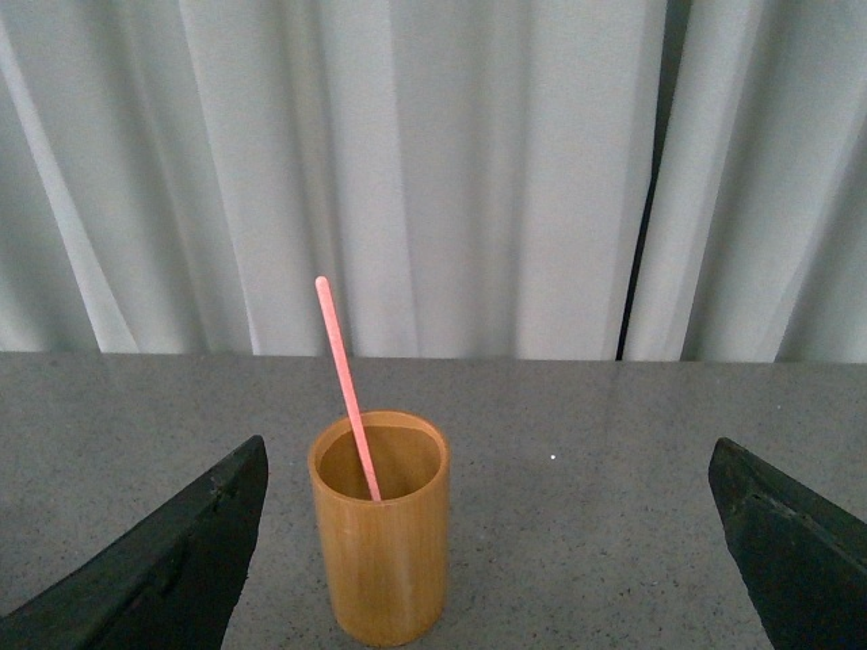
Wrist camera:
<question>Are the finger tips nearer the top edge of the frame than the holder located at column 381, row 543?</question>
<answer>Yes</answer>
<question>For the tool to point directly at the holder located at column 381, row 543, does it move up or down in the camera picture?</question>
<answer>Down</answer>
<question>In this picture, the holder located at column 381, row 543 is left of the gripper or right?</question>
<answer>Left</answer>
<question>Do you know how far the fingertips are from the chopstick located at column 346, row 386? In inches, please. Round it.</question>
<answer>Roughly 9 in</answer>
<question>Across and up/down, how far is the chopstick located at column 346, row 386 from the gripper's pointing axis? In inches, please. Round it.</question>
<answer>Left: 2 in and down: 5 in</answer>
